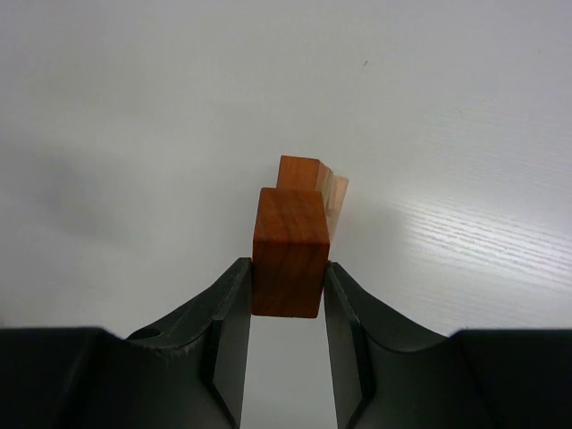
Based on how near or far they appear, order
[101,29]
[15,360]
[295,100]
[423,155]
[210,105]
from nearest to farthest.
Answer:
[15,360] → [423,155] → [295,100] → [210,105] → [101,29]

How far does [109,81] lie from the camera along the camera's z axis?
43.3 cm

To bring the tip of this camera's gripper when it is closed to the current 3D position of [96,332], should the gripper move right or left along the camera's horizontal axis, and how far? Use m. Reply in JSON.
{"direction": "left", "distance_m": 0.018}

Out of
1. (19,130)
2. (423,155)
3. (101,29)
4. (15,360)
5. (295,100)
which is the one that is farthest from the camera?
(19,130)

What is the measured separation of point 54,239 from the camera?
449mm

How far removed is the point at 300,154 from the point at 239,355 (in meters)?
0.277

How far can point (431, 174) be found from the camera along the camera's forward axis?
33.0 centimetres

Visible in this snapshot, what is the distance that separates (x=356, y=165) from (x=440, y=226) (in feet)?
0.322

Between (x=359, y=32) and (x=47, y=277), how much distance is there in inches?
18.78

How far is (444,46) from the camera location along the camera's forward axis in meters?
0.330

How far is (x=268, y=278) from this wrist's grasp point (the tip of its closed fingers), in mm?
9

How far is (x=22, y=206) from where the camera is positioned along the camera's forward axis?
0.466 metres

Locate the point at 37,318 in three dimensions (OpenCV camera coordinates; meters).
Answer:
(-0.332, 0.130, 0.453)

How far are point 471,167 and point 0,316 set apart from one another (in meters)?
0.606

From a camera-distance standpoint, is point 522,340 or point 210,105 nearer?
point 522,340

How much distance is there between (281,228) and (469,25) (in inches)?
12.25

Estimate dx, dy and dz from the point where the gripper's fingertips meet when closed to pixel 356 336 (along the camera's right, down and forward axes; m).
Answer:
(0.016, 0.003, -0.075)

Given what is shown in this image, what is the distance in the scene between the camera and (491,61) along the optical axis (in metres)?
0.319

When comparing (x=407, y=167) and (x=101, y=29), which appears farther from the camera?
(x=101, y=29)

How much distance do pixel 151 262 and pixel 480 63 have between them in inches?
15.73

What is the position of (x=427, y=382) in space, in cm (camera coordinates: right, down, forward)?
(1.7, 2.1, 4.4)

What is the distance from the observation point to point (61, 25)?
0.457 meters

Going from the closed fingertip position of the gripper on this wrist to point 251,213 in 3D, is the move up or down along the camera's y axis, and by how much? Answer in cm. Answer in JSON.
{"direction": "up", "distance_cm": 2.8}

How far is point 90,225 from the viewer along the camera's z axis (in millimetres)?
434

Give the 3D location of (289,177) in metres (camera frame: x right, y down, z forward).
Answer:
(-0.003, -0.031, 0.262)

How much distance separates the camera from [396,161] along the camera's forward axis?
13.34 inches

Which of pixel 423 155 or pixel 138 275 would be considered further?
pixel 138 275
